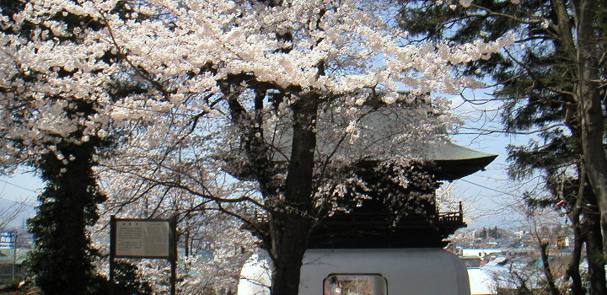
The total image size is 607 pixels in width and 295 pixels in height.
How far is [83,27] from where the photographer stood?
666 cm

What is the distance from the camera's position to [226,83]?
6031 millimetres

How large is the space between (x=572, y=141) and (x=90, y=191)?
22.2 ft

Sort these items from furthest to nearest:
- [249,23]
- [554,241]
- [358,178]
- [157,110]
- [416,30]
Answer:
1. [554,241]
2. [358,178]
3. [416,30]
4. [249,23]
5. [157,110]

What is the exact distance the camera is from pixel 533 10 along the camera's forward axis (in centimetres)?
704

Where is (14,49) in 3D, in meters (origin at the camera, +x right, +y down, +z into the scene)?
(-2.59, -0.88, 5.51)

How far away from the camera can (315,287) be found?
1238 centimetres

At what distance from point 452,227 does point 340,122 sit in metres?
4.96

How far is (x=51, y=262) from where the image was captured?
7758 millimetres

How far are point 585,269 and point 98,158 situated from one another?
423 inches

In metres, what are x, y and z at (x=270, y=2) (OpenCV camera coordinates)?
(-0.41, -1.78, 7.55)

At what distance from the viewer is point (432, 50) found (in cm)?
542

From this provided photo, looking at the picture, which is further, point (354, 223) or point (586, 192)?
point (354, 223)

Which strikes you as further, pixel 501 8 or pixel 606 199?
pixel 501 8

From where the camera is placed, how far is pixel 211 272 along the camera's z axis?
15.0m

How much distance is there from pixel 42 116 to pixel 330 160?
4.21 m

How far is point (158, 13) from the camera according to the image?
7.50 m

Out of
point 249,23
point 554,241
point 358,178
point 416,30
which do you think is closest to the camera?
point 249,23

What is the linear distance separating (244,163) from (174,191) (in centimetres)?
243

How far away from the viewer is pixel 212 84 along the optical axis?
5.16 metres

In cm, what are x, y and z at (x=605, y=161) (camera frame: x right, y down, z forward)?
(284, 13, 577)

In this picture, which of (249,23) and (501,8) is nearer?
(249,23)

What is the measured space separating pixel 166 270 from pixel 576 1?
12.1m
